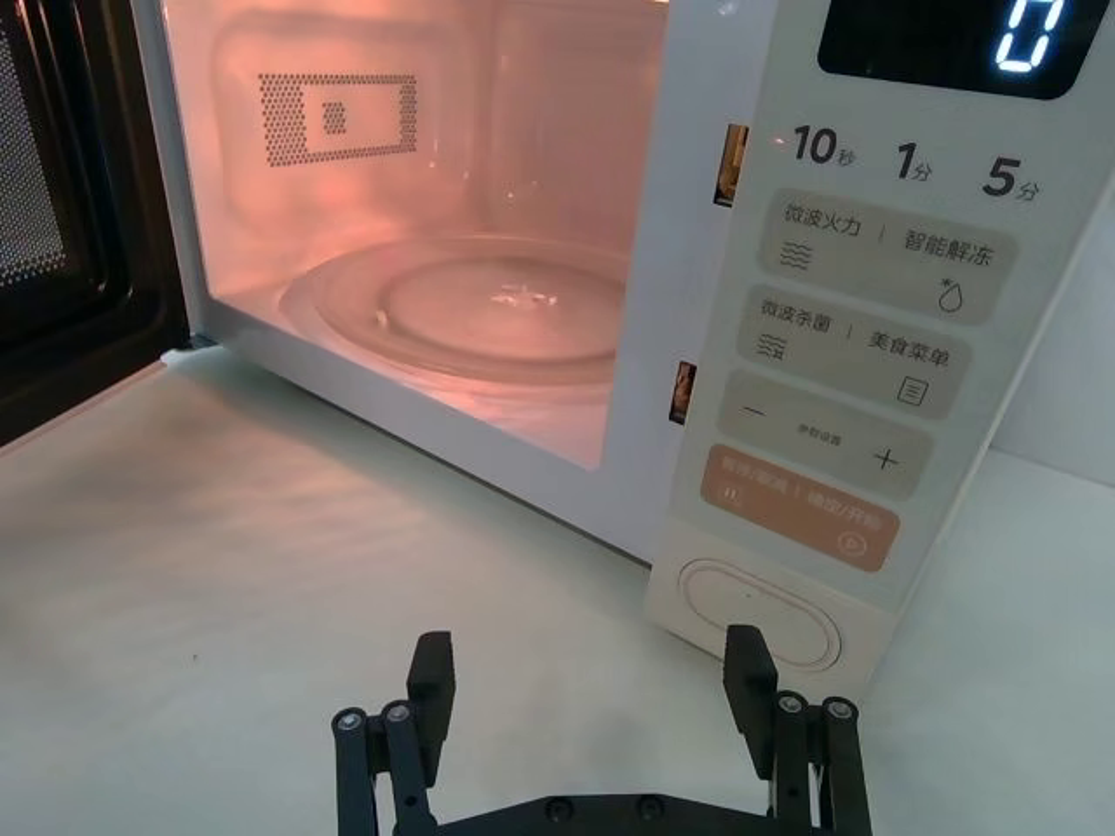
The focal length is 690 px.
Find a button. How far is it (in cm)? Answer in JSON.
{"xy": [722, 593], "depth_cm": 23.0}
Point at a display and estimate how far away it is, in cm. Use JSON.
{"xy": [1007, 47], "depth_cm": 13.6}
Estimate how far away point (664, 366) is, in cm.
22.2
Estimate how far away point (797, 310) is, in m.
0.180
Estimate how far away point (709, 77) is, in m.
0.172
